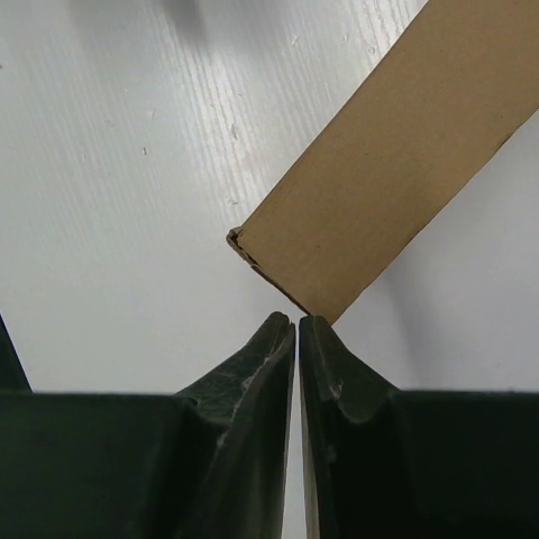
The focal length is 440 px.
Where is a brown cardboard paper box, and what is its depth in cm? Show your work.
Pixel: (474, 66)
Opposite edges: (376, 67), (481, 168)
Size in the image = √((481 − 376)² + (168 − 67)²) = 146 px
Actual size ≈ 4.8 cm
Depth = focal length × actual size ÷ size in the image = 440 × 4.8 ÷ 146 = 14.5 cm
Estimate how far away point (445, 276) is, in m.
0.251
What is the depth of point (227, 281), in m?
0.274
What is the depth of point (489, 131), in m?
0.143
